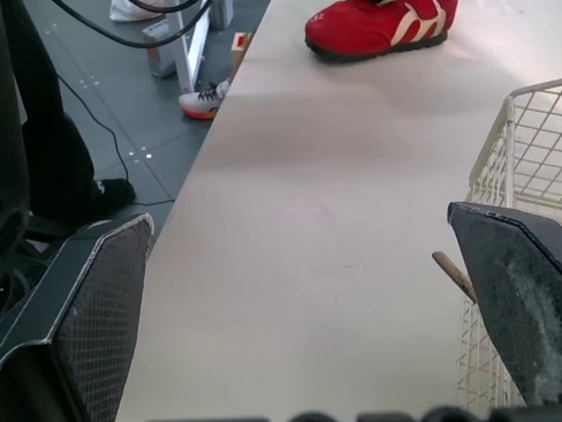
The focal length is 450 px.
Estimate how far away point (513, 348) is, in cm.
7.7
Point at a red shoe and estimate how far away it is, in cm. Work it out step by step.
Position in the image: (356, 28)
Edge pixels: (305, 32), (457, 3)
Size in the image = √((457 − 305)² + (32 − 3)²) = 155 px
Physical size ≈ 15.3 cm
Depth = focal length × physical size ÷ size in the image = 450 × 15.3 ÷ 155 = 44.4 cm
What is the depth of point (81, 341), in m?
0.066
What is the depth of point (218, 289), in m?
0.298
